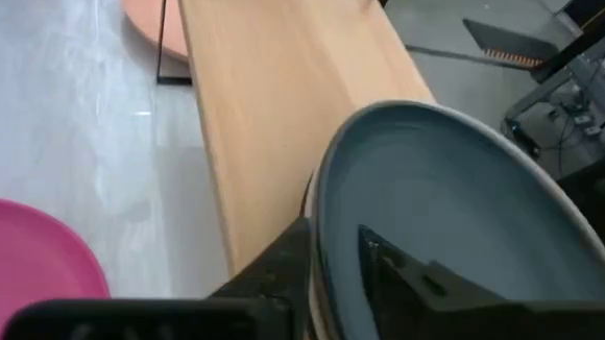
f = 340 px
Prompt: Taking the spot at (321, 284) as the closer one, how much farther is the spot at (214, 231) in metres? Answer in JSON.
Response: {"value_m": 0.188}

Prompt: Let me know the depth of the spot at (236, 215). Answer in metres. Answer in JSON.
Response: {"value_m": 0.156}

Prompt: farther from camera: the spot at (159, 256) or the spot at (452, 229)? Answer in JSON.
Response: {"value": "spot at (159, 256)"}

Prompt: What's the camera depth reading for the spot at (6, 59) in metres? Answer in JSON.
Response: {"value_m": 0.301}

